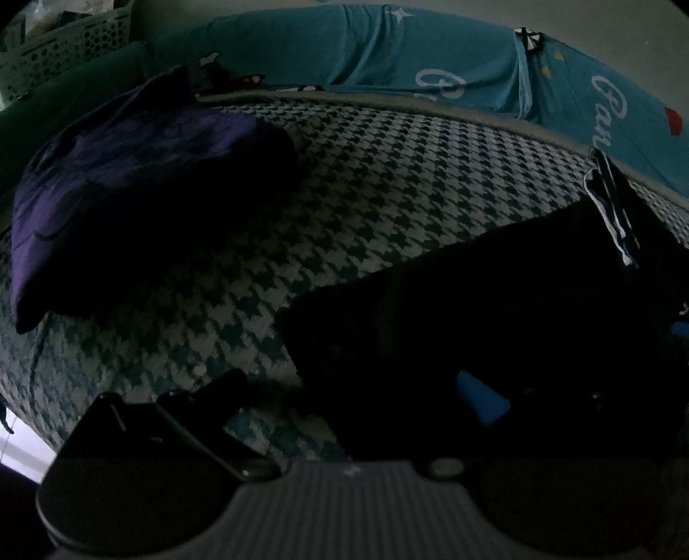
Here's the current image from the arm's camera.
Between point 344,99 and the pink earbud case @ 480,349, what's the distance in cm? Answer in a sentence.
I don't see the pink earbud case anywhere in the frame.
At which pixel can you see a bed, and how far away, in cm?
366,194, 26.1 cm
